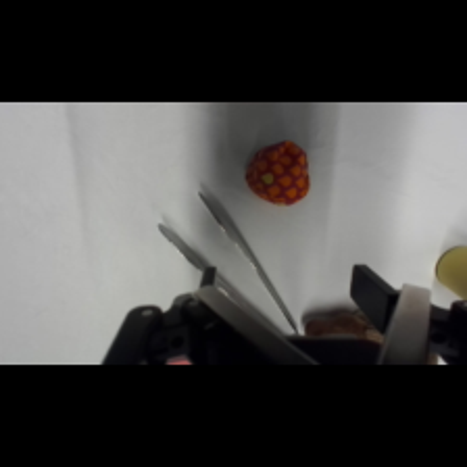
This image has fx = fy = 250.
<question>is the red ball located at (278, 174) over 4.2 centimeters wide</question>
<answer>Yes.</answer>
